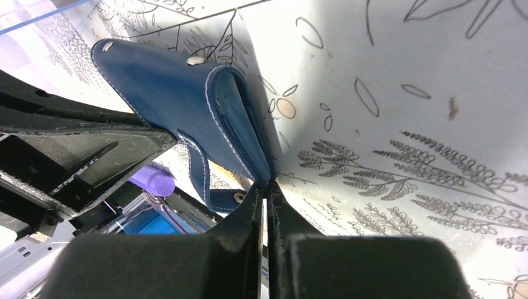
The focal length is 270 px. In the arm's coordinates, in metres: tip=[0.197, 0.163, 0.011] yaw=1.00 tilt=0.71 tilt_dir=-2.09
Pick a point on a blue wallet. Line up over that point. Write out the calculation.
Blue wallet: pixel (187, 96)
Where the gripper would land: (272, 178)
Error right in the image ≈ -0.029 m
Error up in the image ≈ 0.056 m
Image right, in the arm's axes = (cos(yaw), sin(yaw)) = (cos(1.00), sin(1.00)) = (0.540, 0.841)
Image up, in the arm's axes = (-sin(yaw), cos(yaw)) = (-0.841, 0.540)
Move = error right · image right + error up · image up = -0.029 · (0.540, 0.841) + 0.056 · (-0.841, 0.540) = (-0.063, 0.006) m
New position = tip + move = (0.197, 0.163) + (-0.063, 0.006) = (0.134, 0.169) m
Length of the move = √((-0.063)² + 0.006²) = 0.063 m
Already lined up (within 0.02 m)? 0.063 ≥ 0.02, so no
